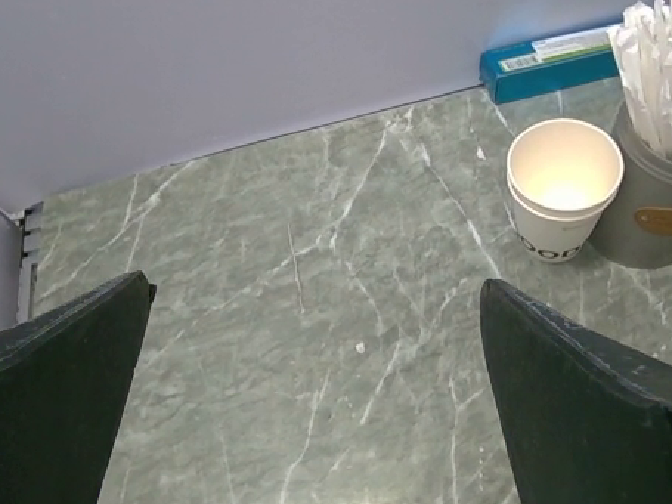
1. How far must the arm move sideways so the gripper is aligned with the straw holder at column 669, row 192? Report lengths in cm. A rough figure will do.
26 centimetres to the right.
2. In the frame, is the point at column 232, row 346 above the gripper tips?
No.
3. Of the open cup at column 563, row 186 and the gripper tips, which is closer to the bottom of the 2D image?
The gripper tips.
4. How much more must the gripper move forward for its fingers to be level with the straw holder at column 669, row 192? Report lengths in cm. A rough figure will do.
22 centimetres.
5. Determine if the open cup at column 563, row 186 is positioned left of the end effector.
No.
